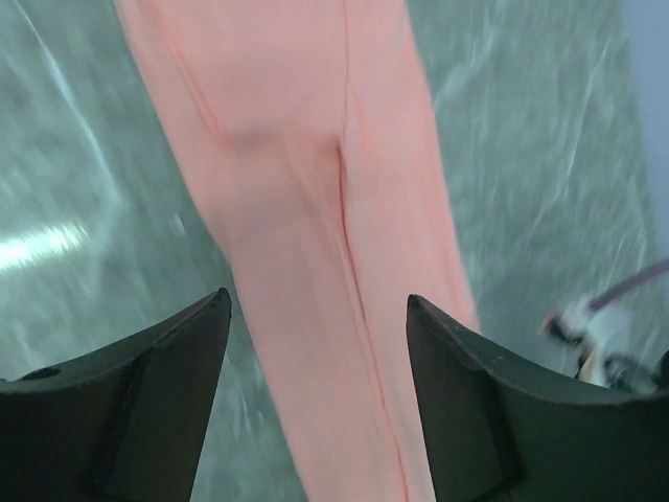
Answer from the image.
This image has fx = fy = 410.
Aligning the TCP with the cloth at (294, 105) requires a shift to the left.
To be level with the cloth, the gripper must still advance 20.9 cm.
